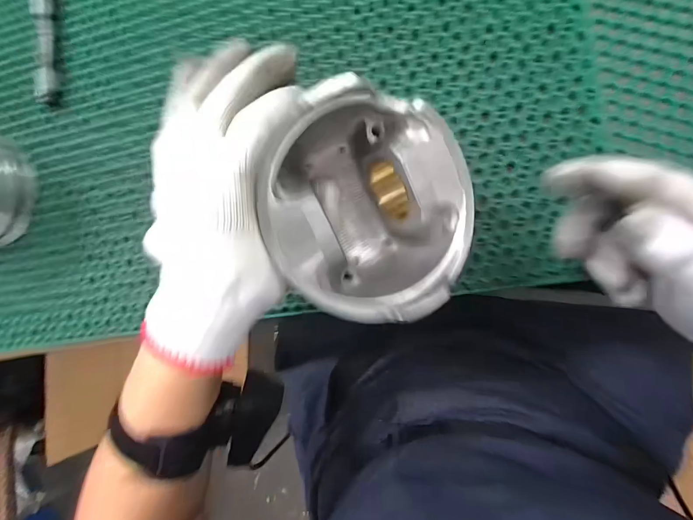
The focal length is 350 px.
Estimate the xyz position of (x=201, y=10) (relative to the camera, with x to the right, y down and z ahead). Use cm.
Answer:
(-12.5, -21.6, 30.2)

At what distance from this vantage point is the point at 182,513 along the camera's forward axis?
0.23m

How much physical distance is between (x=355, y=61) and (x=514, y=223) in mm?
177

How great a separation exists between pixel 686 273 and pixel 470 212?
98 millimetres

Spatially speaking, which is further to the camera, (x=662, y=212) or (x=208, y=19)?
(x=208, y=19)

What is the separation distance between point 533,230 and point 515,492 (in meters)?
0.17

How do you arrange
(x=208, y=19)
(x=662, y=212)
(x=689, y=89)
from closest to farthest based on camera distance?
1. (x=662, y=212)
2. (x=689, y=89)
3. (x=208, y=19)

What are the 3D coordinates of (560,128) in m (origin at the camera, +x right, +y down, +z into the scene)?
(0.155, -0.095, 0.253)

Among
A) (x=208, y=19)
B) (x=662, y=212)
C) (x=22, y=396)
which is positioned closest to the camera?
(x=662, y=212)

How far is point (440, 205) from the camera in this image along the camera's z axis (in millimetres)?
186

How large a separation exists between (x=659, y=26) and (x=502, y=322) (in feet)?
1.02

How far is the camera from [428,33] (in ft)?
0.88

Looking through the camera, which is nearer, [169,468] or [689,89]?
[169,468]

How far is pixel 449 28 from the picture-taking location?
265 mm

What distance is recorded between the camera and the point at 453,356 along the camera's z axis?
0.47m

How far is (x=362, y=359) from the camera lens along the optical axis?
1.436 feet

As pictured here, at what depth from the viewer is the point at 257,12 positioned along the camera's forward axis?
291 mm

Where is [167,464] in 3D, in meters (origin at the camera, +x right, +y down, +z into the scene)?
(-0.109, 0.124, 0.213)

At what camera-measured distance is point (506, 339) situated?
43.4 cm

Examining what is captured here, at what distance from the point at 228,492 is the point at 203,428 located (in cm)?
97.1

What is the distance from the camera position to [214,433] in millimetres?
232

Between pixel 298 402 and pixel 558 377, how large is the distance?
31.0cm
